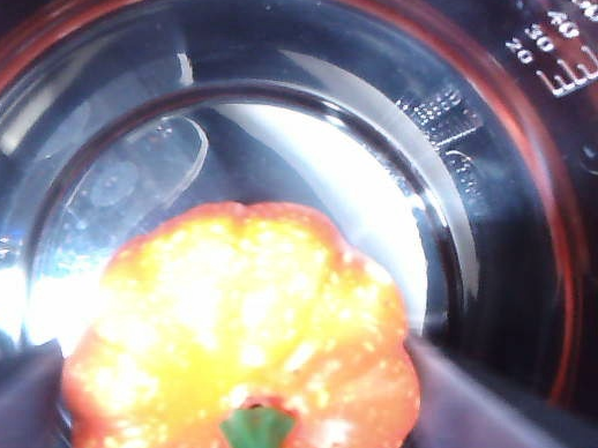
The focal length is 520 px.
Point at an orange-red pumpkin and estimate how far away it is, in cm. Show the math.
Position in the image: (240, 301)
Edges: (65, 361), (411, 361)
Apparent size = 411 − 65 = 346 px
True size ≈ 6.6 cm
Depth = focal length × true size ÷ apparent size = 520 × 6.6 ÷ 346 = 9.9 cm
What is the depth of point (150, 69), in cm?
15.7
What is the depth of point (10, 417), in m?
0.08
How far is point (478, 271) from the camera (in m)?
0.17
